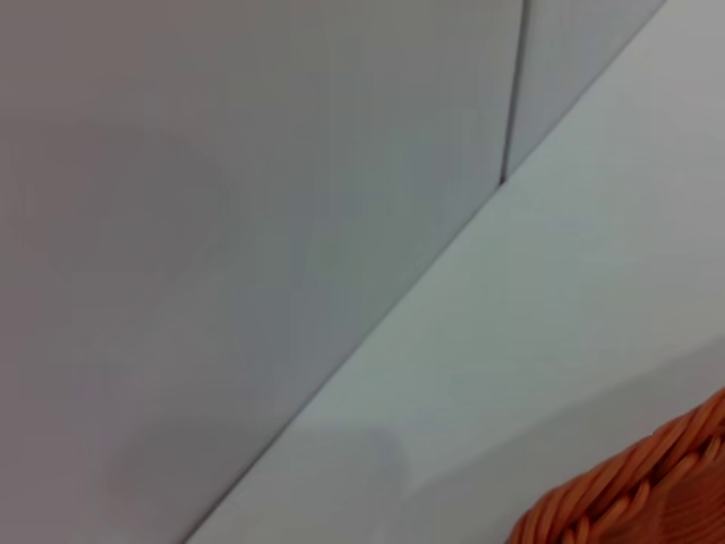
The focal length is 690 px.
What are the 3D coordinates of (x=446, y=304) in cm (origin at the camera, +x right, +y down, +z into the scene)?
(4.1, 1.3, 30.7)

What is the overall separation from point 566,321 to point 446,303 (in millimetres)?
51

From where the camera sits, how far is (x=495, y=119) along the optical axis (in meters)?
0.290

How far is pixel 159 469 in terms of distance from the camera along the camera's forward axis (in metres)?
0.225

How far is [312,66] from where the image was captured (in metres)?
0.180

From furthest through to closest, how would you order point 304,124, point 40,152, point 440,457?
1. point 440,457
2. point 304,124
3. point 40,152

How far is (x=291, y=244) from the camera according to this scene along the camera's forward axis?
0.216m

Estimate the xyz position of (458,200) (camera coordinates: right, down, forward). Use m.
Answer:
(0.045, -0.033, 0.304)

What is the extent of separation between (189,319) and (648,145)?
0.817ft

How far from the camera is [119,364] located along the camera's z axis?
0.596 feet

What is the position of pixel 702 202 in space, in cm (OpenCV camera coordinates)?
(15.8, -3.3, 31.8)

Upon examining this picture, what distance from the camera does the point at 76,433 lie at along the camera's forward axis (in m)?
0.183

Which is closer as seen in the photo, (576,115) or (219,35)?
(219,35)

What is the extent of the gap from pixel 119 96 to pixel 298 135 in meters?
0.060

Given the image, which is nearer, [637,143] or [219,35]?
[219,35]

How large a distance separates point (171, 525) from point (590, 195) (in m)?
0.232

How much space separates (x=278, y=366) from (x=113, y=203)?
0.374 feet

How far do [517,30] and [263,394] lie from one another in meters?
0.166

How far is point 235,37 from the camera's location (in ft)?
0.508

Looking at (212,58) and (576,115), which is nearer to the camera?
(212,58)

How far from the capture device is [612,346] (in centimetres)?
28.7

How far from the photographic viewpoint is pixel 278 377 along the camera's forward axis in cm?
25.6

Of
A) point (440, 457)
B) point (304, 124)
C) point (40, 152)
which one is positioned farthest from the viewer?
point (440, 457)
